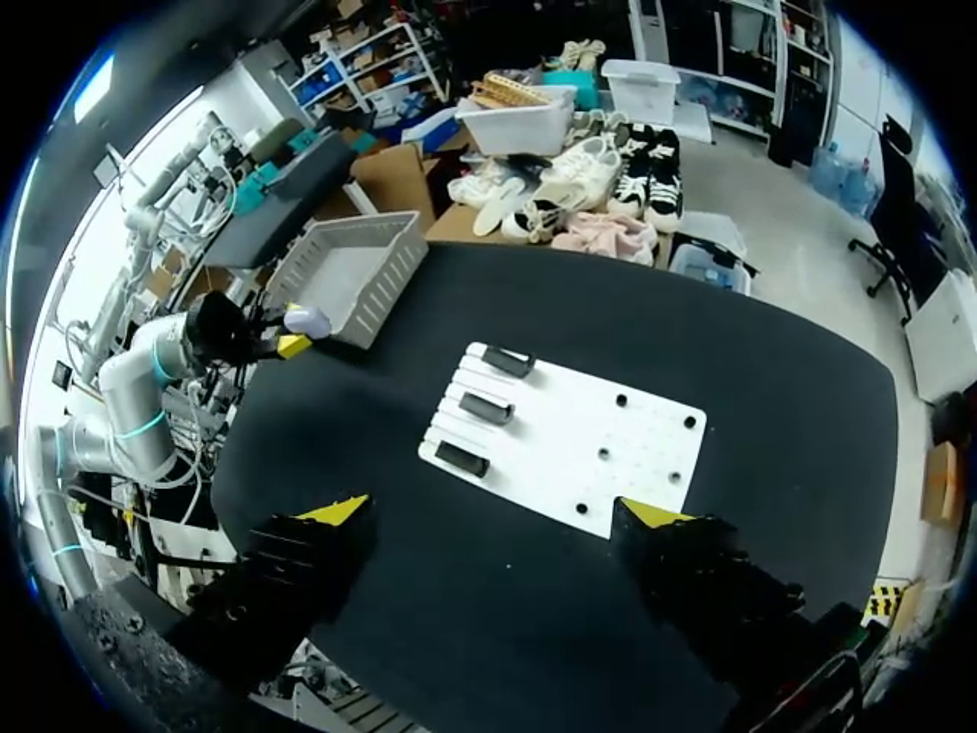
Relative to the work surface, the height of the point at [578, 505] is 16 millimetres.
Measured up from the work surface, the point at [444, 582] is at 0 millimetres.
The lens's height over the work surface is 345 millimetres.
